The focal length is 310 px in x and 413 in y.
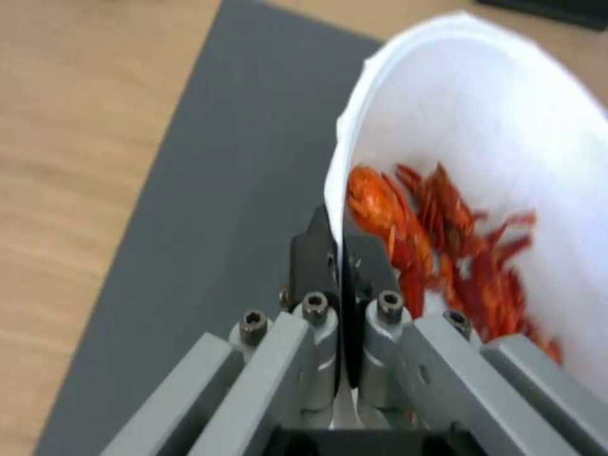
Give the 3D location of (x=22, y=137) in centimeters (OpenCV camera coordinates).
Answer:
(-23.3, -5.8, 25.7)

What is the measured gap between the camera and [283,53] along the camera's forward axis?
34.3cm

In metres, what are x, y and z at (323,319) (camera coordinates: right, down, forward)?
(0.007, 0.021, 0.094)

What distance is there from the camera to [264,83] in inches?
12.60

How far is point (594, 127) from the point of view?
0.178m

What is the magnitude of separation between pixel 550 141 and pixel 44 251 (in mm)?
351

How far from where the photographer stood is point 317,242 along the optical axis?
12.2 centimetres

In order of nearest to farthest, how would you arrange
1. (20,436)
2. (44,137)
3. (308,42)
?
(20,436) → (44,137) → (308,42)

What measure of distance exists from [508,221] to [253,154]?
8.17 inches

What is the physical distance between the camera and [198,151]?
0.907 feet

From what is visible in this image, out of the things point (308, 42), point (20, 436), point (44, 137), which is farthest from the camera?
point (308, 42)

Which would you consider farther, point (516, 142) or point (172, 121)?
point (172, 121)

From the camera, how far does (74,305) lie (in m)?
0.213

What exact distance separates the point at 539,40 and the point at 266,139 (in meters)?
0.417

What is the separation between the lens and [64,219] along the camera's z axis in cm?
23.6

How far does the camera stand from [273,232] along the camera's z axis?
0.839ft

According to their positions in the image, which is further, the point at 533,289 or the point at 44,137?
the point at 44,137

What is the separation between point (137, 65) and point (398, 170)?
26.5 cm

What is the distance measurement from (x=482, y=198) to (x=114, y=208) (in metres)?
0.280

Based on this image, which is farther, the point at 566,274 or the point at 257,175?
the point at 257,175

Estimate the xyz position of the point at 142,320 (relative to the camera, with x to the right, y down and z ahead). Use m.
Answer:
(-0.111, 0.048, 0.215)

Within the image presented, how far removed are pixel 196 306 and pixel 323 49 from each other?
25.8 cm

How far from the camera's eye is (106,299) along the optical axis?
21.7cm
